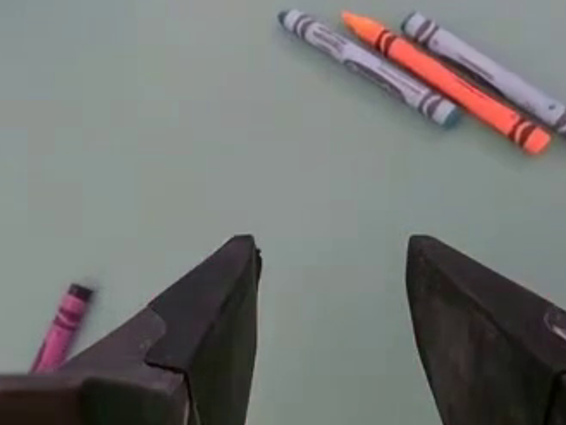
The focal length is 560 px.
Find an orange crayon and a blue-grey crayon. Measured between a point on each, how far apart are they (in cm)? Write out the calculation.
Orange crayon: at (484, 107), depth ≈ 21.5 cm
Blue-grey crayon: at (391, 78), depth ≈ 22.5 cm
Gap across the image ≈ 3.6 cm
Depth gap = 22.5 - 21.5 = 1.0 cm
Straight-line distance = √(gap across the image² + depth gap²) = √(3.6² + 1.0²) = 3.7 cm
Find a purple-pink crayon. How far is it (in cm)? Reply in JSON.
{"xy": [66, 319], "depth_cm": 21.7}
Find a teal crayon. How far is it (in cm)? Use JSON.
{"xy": [422, 30], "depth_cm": 22.7}
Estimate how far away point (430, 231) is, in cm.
21.1
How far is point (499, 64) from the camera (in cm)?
21.9
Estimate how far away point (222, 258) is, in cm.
9.5
